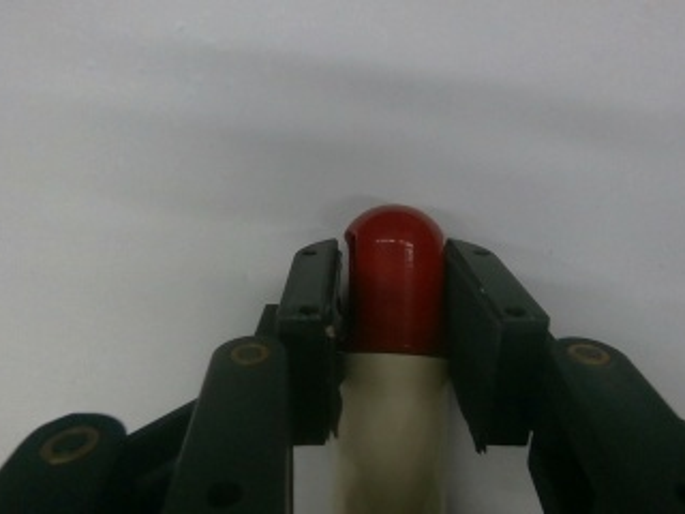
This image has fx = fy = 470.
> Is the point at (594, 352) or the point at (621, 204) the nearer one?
The point at (594, 352)
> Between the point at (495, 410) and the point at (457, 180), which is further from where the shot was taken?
The point at (457, 180)
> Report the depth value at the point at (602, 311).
Roughly 0.110 meters
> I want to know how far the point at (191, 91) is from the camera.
Roughly 0.126 meters
